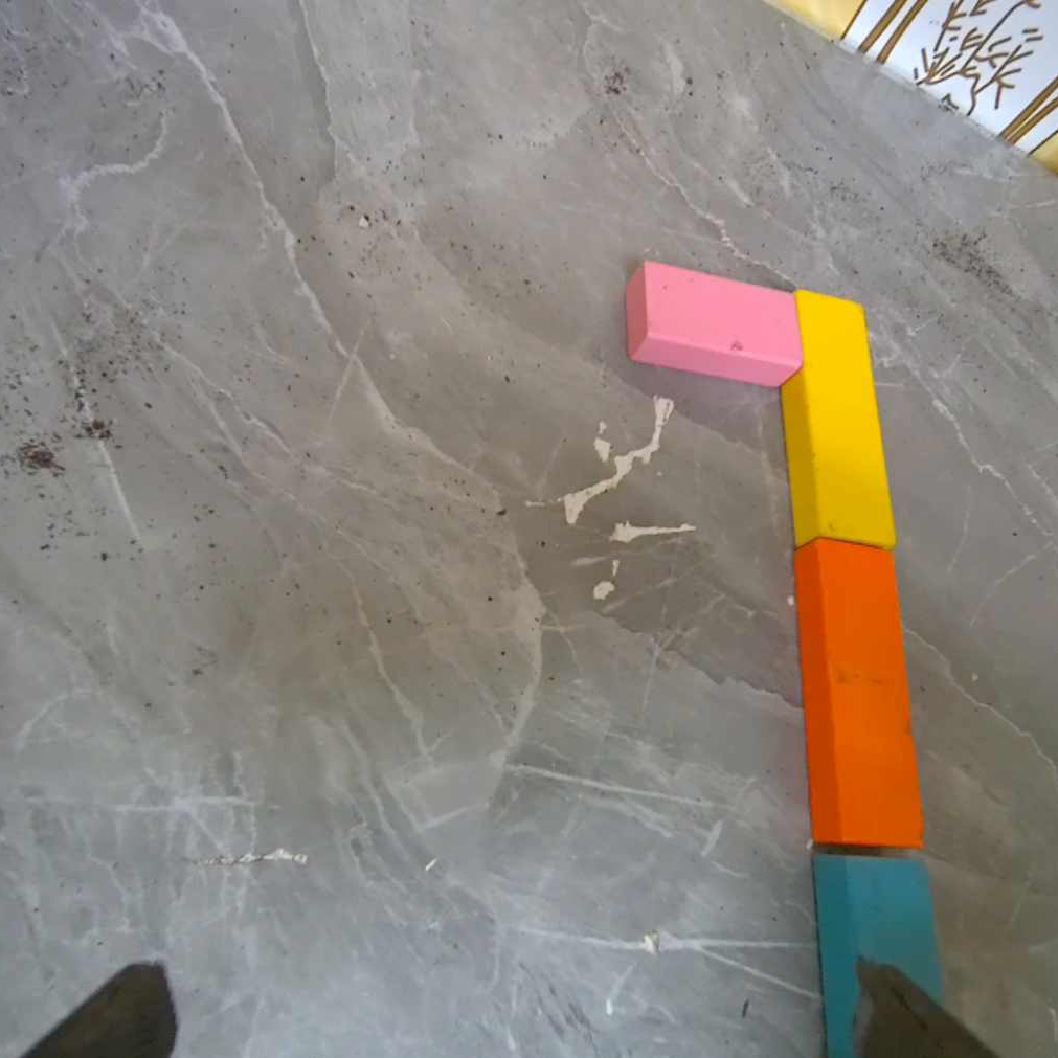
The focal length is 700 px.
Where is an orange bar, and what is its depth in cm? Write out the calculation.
Pixel: (865, 808)
Edge pixels: (847, 542), (869, 845)
Size in the image = √((869 − 847)² + (845 − 542)²) = 304 px
True size ≈ 8.9 cm
Depth = focal length × true size / size in the image = 700 × 8.9 / 304 = 20.5 cm
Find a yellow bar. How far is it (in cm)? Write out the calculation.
Pixel: (838, 477)
Edge pixels: (822, 295), (846, 541)
Size in the image = √((846 − 822)² + (541 − 295)²) = 247 px
True size ≈ 9.0 cm
Depth = focal length × true size / size in the image = 700 × 9.0 / 247 = 25.5 cm
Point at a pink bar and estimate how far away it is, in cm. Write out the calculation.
Pixel: (705, 324)
Edge pixels: (626, 308), (800, 342)
Size in the image = √((800 − 626)² + (342 − 308)²) = 177 px
True size ≈ 6.3 cm
Depth = focal length × true size / size in the image = 700 × 6.3 / 177 = 24.9 cm
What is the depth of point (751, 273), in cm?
27.2
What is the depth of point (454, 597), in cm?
20.4
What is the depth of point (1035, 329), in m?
0.310
